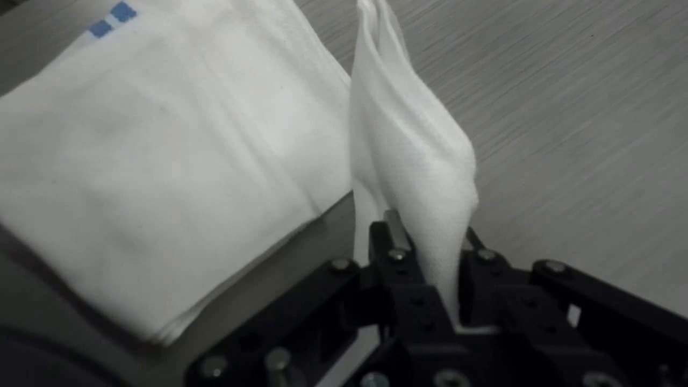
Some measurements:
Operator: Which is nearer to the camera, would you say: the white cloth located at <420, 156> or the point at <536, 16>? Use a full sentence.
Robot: Of the white cloth located at <420, 156> and the point at <536, 16>, the camera is closer to the white cloth located at <420, 156>.
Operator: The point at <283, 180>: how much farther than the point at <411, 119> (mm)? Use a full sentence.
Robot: The extra depth of the point at <283, 180> over the point at <411, 119> is 93 millimetres.
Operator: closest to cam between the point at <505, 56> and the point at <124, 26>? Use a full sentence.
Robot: Of the point at <505, 56> and the point at <124, 26>, the camera is closer to the point at <124, 26>.
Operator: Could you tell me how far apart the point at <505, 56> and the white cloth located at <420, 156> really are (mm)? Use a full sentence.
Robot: The point at <505, 56> and the white cloth located at <420, 156> sit about 165 millimetres from each other.
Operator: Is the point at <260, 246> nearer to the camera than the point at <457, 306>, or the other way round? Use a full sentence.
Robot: Between the point at <457, 306> and the point at <260, 246>, the one closer to the camera is the point at <457, 306>.
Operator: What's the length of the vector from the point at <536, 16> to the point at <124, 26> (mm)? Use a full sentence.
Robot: The straight-line distance between the point at <536, 16> and the point at <124, 26> is 252 millimetres.
